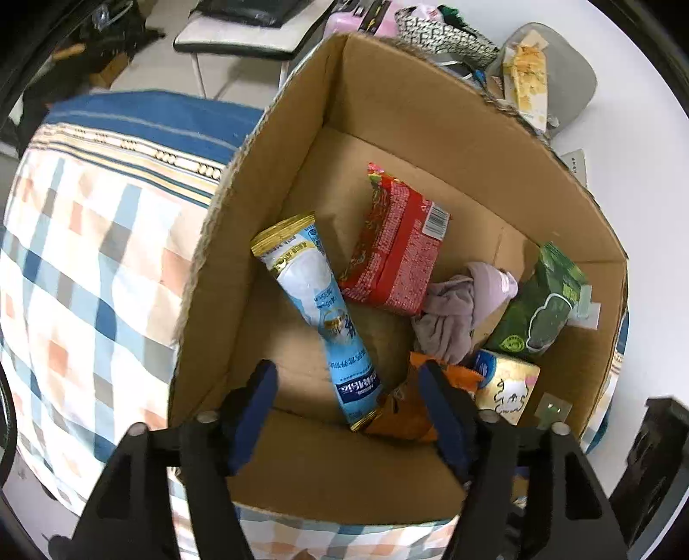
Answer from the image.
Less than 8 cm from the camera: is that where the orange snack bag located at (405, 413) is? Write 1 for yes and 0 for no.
0
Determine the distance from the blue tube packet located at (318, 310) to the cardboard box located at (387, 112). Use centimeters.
Approximately 14.6 cm.
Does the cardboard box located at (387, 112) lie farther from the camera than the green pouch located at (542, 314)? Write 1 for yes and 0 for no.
0
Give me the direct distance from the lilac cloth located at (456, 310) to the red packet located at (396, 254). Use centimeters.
Around 6.5 cm, point to point.
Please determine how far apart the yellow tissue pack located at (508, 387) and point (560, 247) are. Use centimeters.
It's about 17.1 cm.
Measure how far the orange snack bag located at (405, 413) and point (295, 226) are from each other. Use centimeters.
Around 15.9 cm, point to point.
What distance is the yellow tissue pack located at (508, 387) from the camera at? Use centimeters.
The camera is 19.0 cm from the yellow tissue pack located at (508, 387).
